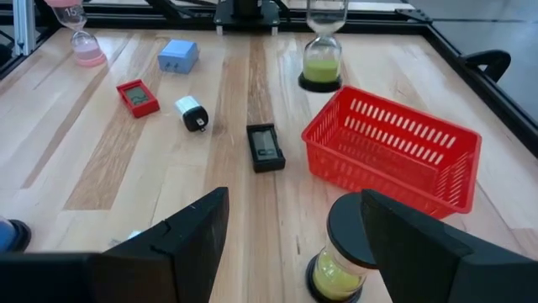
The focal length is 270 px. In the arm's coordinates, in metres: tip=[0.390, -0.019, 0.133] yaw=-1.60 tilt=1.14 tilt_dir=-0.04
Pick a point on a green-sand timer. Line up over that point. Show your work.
Green-sand timer: at (337, 289)
Spot straight below the gripper: below the picture
Gap right in the picture ~ 0.042 m
Gap up in the picture ~ 0.003 m
Picture right, in the arm's axes = (cos(yaw), sin(yaw)) = (cos(-1.60), sin(-1.60)) = (-0.029, -1.000)
Picture up, in the arm's axes = (-sin(yaw), cos(yaw)) = (1.000, -0.029)
Move = gap right * picture right + gap up * picture up = 0.042 * (-0.029, -1.000) + 0.003 * (1.000, -0.029) = (0.002, -0.042) m
Target = tip + move = (0.390, -0.019) + (0.002, -0.042) = (0.392, -0.061) m
Length of the move = sqrt(0.002**2 + (-0.042)**2) = 0.042 m
Lined up before moving (within 0.02 m)? 0.042 >= 0.02, so no
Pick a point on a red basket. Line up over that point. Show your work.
Red basket: at (383, 147)
Spot straight below the gripper: below the picture
Gap right in the picture ~ 0.135 m
Gap up in the picture ~ 0.177 m
Picture right, in the arm's axes = (cos(yaw), sin(yaw)) = (cos(-1.60), sin(-1.60)) = (-0.029, -1.000)
Picture up, in the arm's axes = (-sin(yaw), cos(yaw)) = (1.000, -0.029)
Move = gap right * picture right + gap up * picture up = 0.135 * (-0.029, -1.000) + 0.177 * (1.000, -0.029) = (0.173, -0.140) m
Target = tip + move = (0.390, -0.019) + (0.173, -0.140) = (0.563, -0.159) m
Length of the move = sqrt(0.173**2 + (-0.140)**2) = 0.223 m
Lined up before moving (within 0.02 m)? 0.223 >= 0.02, so no
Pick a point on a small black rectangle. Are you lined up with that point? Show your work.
Small black rectangle: at (266, 151)
Spot straight below the gripper: below the picture
Gap right in the picture ~ -0.010 m
Gap up in the picture ~ 0.154 m
Picture right, in the arm's axes = (cos(yaw), sin(yaw)) = (cos(-1.60), sin(-1.60)) = (-0.029, -1.000)
Picture up, in the arm's axes = (-sin(yaw), cos(yaw)) = (1.000, -0.029)
Move = gap right * picture right + gap up * picture up = -0.010 * (-0.029, -1.000) + 0.154 * (1.000, -0.029) = (0.154, 0.006) m
Target = tip + move = (0.390, -0.019) + (0.154, 0.006) = (0.544, -0.013) m
Length of the move = sqrt(0.154**2 + 0.006**2) = 0.154 m
Lined up (within 0.02 m)? 0.154 >= 0.02, so no
